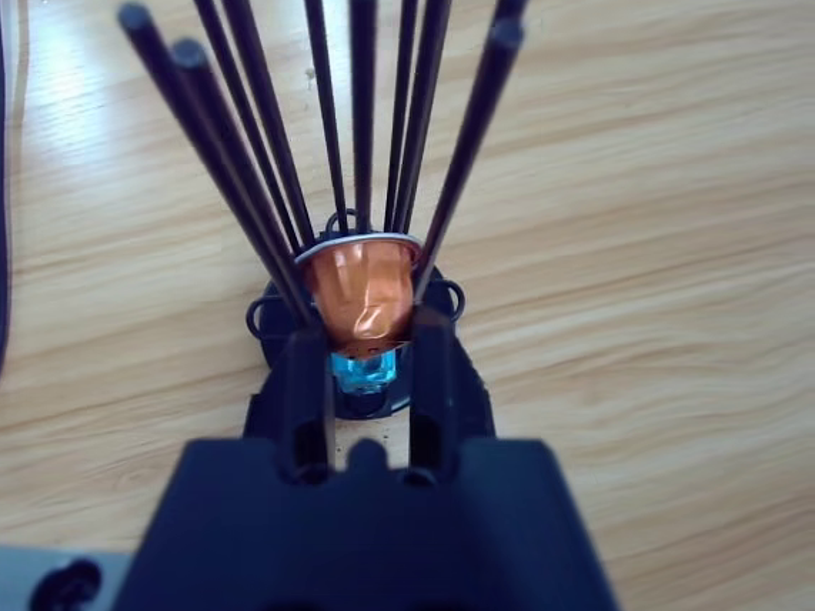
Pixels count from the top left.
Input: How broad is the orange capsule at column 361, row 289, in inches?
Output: Roughly 1.0 in.
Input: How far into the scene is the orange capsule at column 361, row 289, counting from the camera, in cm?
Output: About 10.3 cm from the camera.
